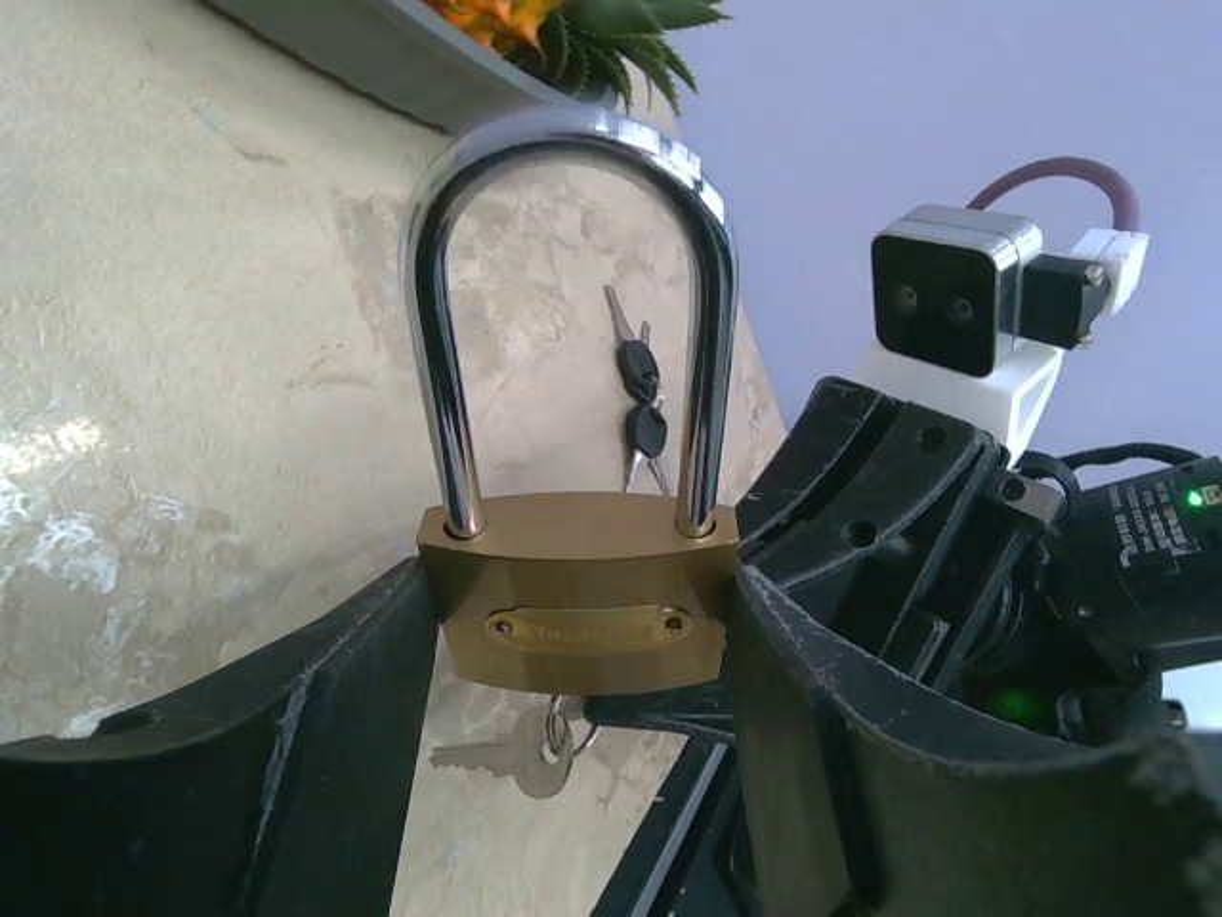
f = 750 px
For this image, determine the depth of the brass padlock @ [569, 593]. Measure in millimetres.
132 millimetres.
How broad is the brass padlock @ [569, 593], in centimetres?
4.5 centimetres.
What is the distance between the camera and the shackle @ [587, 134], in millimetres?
88 millimetres.
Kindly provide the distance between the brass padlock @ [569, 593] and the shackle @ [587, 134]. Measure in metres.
0.076 metres.
